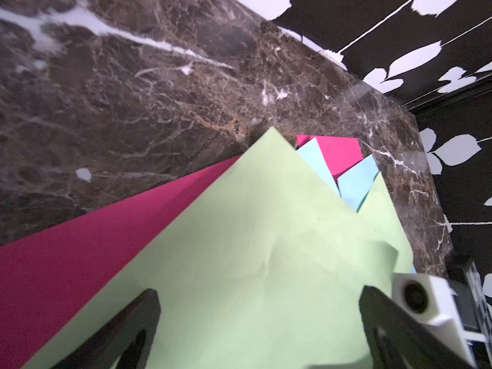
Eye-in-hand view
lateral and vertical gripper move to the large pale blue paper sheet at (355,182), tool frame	13.3 cm right; 4.1 cm down
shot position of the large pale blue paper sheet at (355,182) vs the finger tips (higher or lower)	higher
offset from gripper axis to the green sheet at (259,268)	0.2 cm right; 3.1 cm down
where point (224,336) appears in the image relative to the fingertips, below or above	below
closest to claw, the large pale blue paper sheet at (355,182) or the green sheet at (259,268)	green sheet
